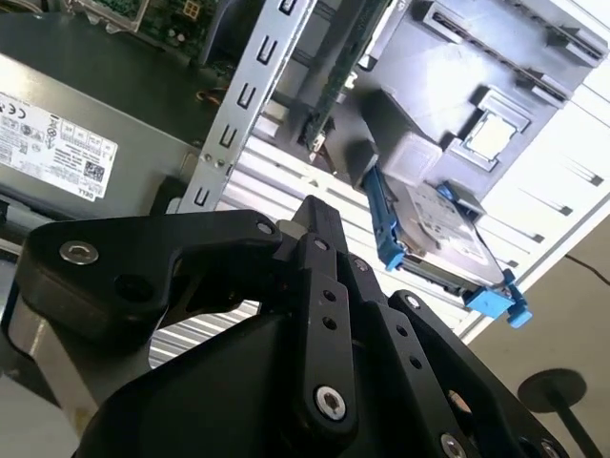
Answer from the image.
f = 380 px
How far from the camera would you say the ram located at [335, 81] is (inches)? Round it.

That's 11 in.

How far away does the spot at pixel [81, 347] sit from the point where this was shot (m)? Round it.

The spot at pixel [81, 347] sits about 0.07 m away.

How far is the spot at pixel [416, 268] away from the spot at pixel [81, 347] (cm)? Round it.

My estimate is 21 cm.

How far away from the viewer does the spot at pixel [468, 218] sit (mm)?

The spot at pixel [468, 218] sits about 353 mm away.

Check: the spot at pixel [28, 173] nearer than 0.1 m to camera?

nope

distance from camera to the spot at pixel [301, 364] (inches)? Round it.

3 in from the camera.

